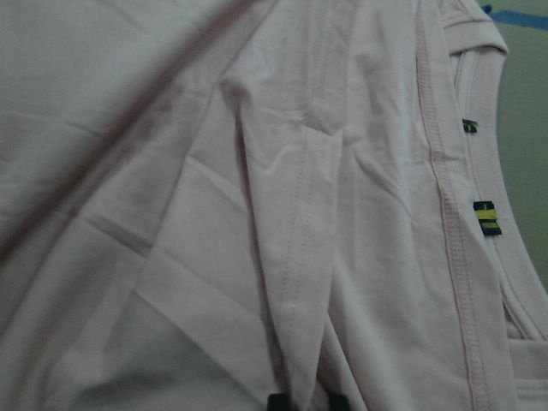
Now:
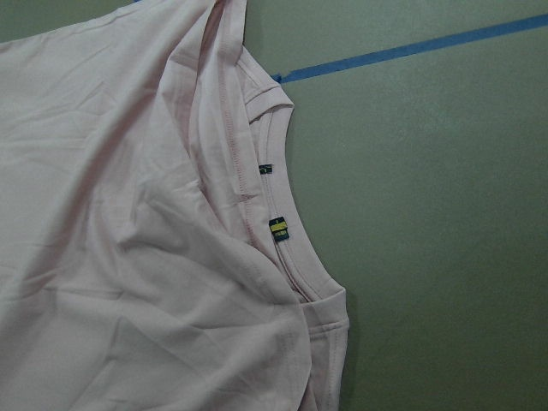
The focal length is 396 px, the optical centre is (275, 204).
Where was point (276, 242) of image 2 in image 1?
[485, 237]
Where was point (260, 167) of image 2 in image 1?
[464, 121]
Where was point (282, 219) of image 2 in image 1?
[492, 205]
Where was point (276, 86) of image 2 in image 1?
[489, 21]
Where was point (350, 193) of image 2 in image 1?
out of view
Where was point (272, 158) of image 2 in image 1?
[477, 115]
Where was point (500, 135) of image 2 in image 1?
out of view
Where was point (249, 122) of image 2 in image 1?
[449, 55]
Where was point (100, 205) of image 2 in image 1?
[195, 95]
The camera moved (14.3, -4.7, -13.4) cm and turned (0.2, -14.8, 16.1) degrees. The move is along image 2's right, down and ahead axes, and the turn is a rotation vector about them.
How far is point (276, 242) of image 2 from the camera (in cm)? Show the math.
In image 1: (485, 237)
Lens distortion: small
Without the rotation = (485, 237) rotated by (-0.2, 14.8, -16.1) degrees = (641, 157)
Shift in x = 641 - 276 = 365 px
Pixels from centre = 641 - 275 = 366 px
Depth = (focal length * move right - pixels from centre * move ahead) / shift = (396 * 14.3 - 366 * (-13.4)) / 365 = (5662.8 - (-4904.4)) / 365 = 10567.2 / 365 = 29.0 cm
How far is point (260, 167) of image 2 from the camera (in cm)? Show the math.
In image 1: (464, 121)
Lens distortion: small
Without the rotation = (464, 121) rotated by (-0.2, 14.8, -16.1) degrees = (570, 35)
Shift in x = 570 - 260 = 310 px
Pixels from centre = 570 - 275 = 295 px
Depth = (focal length * move right - pixels from centre * move ahead) / shift = (396 * 14.3 - 295 * (-13.4)) / 310 = (5662.8 - (-3953)) / 310 = 9615.8 / 310 = 31.0 cm
